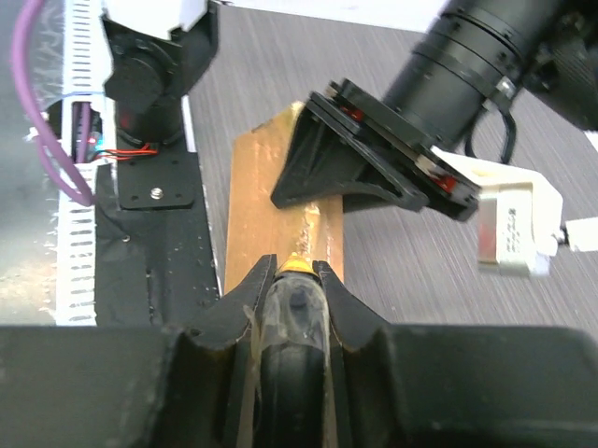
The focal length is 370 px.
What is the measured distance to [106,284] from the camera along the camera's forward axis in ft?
1.011

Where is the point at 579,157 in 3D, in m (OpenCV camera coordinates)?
(0.486, -0.115, 0.629)

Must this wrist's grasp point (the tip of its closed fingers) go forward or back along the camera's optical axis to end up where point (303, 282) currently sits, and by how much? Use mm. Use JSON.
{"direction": "back", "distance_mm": 50}

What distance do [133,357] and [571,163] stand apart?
0.757m

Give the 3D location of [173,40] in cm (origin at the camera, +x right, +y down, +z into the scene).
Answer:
(-9.1, -13.1, 25.9)

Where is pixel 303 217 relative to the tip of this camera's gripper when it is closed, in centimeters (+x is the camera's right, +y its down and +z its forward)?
(0.5, -2.3, 10.8)

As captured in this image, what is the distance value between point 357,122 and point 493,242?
9.9 centimetres

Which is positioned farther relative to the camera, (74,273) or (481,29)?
(74,273)

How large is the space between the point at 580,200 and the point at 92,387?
0.714 metres

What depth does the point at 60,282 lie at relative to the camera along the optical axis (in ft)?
0.982

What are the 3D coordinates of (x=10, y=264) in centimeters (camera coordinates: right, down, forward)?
(-23.6, 3.3, 29.4)

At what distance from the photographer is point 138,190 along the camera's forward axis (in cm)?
34.9

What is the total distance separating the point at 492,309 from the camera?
42.3cm

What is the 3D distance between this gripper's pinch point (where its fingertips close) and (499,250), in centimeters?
9.5

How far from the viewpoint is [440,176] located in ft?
0.639

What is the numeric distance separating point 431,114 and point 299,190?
0.321 ft

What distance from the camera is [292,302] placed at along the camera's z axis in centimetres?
9.0

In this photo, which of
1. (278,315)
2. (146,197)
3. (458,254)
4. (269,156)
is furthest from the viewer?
(458,254)

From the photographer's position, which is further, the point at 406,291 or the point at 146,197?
the point at 406,291

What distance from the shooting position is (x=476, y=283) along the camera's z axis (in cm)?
43.4

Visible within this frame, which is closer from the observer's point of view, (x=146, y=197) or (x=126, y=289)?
(x=126, y=289)

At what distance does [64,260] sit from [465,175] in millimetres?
315

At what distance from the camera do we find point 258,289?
0.342 ft

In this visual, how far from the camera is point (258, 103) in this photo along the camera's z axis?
1.512 ft

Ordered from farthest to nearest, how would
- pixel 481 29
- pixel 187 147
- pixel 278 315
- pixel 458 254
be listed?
pixel 458 254
pixel 187 147
pixel 481 29
pixel 278 315

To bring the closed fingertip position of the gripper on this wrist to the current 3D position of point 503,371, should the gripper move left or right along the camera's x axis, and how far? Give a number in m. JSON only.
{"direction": "right", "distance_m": 0.020}
